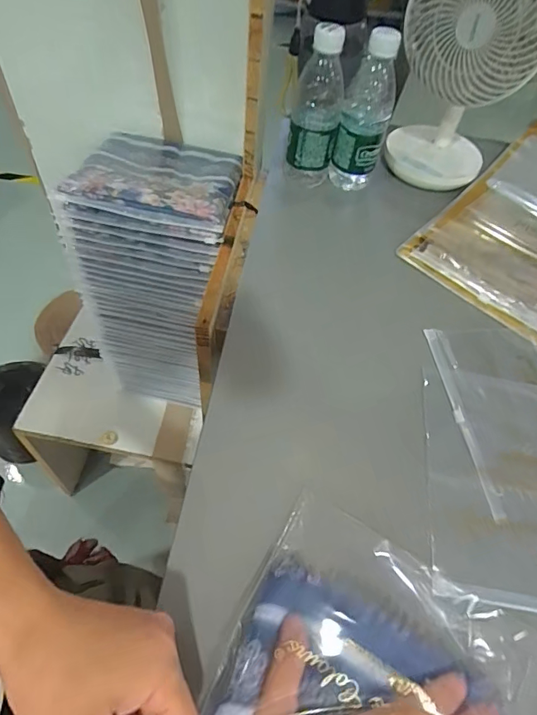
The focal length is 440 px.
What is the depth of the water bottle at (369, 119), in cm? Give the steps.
Endpoints: (384, 25), (348, 191)
Real size ≈ 21.0 cm
Size in the image = √((384 − 348)² + (191 − 25)²) = 170 px
Depth = focal length × real size ÷ size in the image = 440 × 21.0 ÷ 170 = 54.4 cm
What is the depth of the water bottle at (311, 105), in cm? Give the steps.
Endpoints: (332, 23), (302, 183)
Real size ≈ 20.1 cm
Size in the image = √((332 − 302)² + (183 − 23)²) = 163 px
Depth = focal length × real size ÷ size in the image = 440 × 20.1 ÷ 163 = 54.3 cm
